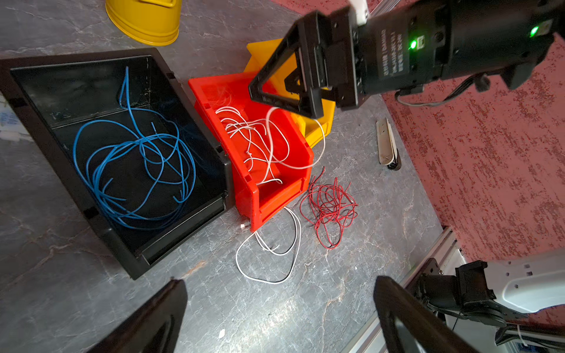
farther target (pixel (395, 109), pixel (377, 273))	pixel (395, 109)
estimated depth of pixel (162, 29)	28 cm
3D distance between pixel (77, 262) and pixel (162, 29)	29 cm
depth reading for pixel (77, 262)	18 cm
depth of pixel (458, 301)	37 cm
pixel (51, 159) camera depth	14 cm
